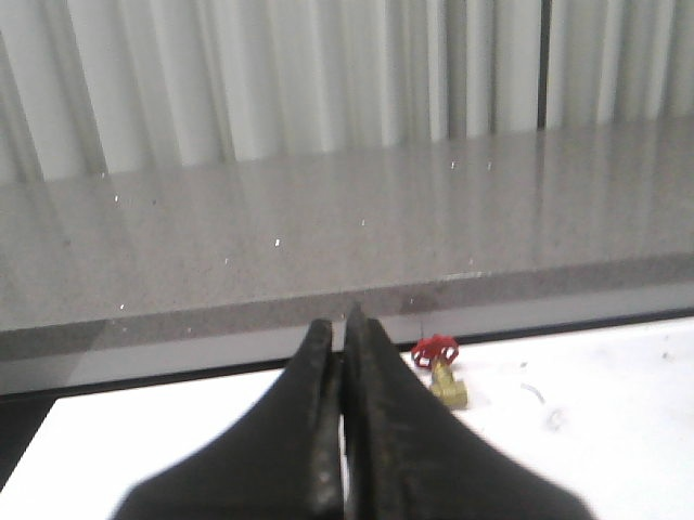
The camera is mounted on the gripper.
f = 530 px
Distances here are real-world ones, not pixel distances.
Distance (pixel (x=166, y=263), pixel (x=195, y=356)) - 15 centimeters
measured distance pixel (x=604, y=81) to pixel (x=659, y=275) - 72 centimeters
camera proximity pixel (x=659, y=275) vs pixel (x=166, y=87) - pixel (x=659, y=275)
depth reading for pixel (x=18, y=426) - 57 centimeters
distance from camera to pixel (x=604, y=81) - 117 centimeters
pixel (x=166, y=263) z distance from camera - 69 centimeters
